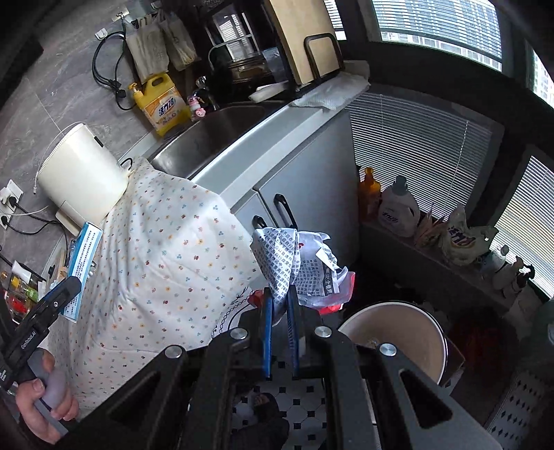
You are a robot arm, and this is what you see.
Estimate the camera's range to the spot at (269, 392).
883 mm.
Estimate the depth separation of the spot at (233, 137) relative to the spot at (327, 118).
251 mm.
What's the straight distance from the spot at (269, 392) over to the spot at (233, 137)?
1154 mm.
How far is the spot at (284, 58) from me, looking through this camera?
322 mm.
